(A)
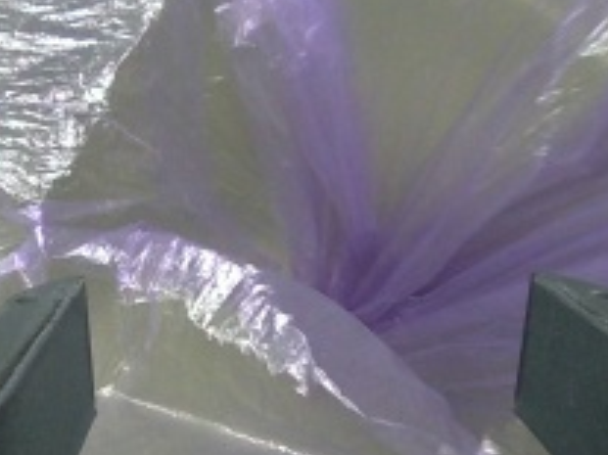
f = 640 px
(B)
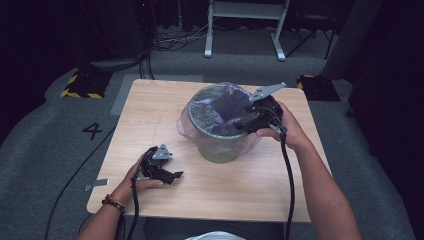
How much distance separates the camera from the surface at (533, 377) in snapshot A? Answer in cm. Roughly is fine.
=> 10 cm
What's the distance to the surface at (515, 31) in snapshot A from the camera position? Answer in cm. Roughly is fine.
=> 18 cm
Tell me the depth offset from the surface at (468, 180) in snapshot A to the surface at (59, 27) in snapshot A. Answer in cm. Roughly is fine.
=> -4 cm
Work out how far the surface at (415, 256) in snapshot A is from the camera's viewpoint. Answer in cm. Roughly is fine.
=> 20 cm
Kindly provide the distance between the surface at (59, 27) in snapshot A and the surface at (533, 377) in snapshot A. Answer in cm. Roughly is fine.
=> 12 cm
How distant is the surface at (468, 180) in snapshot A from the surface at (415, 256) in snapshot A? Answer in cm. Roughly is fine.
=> 3 cm
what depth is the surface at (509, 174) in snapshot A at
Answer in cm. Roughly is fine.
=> 18 cm
